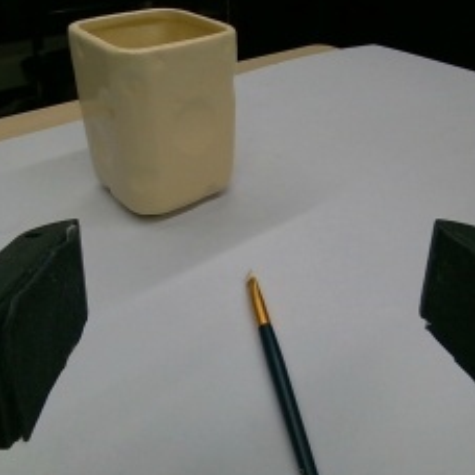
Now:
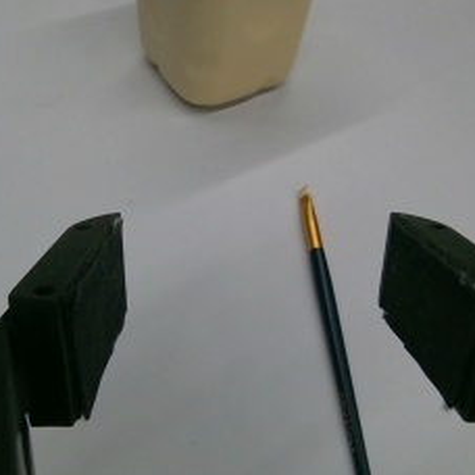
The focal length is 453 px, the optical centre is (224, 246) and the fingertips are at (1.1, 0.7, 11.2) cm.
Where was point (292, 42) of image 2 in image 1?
[225, 151]
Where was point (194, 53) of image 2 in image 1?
[135, 168]
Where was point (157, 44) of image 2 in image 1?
[105, 169]
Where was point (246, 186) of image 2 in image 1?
[194, 278]
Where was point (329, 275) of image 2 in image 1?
[279, 348]
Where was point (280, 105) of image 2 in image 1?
[225, 208]
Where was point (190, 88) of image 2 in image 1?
[137, 200]
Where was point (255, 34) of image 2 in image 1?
[188, 146]
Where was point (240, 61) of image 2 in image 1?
[178, 170]
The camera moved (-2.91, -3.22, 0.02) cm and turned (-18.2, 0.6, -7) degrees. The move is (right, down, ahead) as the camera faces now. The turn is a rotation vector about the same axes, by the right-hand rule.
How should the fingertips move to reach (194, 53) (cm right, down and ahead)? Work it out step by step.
Same point in image 1: (135, 168)
Lens distortion: small
Without the rotation = (135, 168) rotated by (18.2, -0.6, 7) degrees = (140, -7)
Parallax in y = -7 − 53 = -60 px
Pixels from centre = -7 − 246 = -253 px
Depth = (focal length × move down − pixels from centre × move ahead) / parallax = (453 × (-3.22) − (-253) × 0.02) / (-60) = (-1458.66 − (-5.06)) / (-60) = -1453.6 / (-60) = 24.2 cm
Right of the camera = (x − centre x) × depth / focal length = (194 − 224) × 24.2 / 453 = -1.6 cm
Down from the camera = (y − centre y) × depth / focal length = (53 − 246) × 24.2 / 453 = -10.3 cm
From the fingertips = (right, down, depth) − fingertips = (-1.6, -10.3, 24.2) − (1.1, 0.7, 11.2) = (-2.7, -11.0, 13.0) cm
If I closed now, would that point be between the fingertips? no
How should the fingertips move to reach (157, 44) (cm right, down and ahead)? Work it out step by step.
Same point in image 1: (105, 169)
Lens distortion: small
Without the rotation = (105, 169) rotated by (18.2, -0.6, 7) degrees = (106, -10)
Parallax in y = -10 − 44 = -54 px
Pixels from centre = -10 − 246 = -256 px
Depth = (focal length × move down − pixels from centre × move ahead) / parallax = (453 × (-3.22) − (-256) × 0.02) / (-54) = (-1458.66 − (-5.12)) / (-54) = -1453.54 / (-54) = 26.9 cm
Right of the camera = (x − centre x) × depth / focal length = (157 − 224) × 26.9 / 453 = -4.0 cm
Down from the camera = (y − centre y) × depth / focal length = (44 − 246) × 26.9 / 453 = -12.0 cm
From the fingertips = (right, down, depth) − fingertips = (-4.0, -12.0, 26.9) − (1.1, 0.7, 11.2) = (-5.1, -12.7, 15.7) cm
If I closed now, would that point be between the fingertips? no
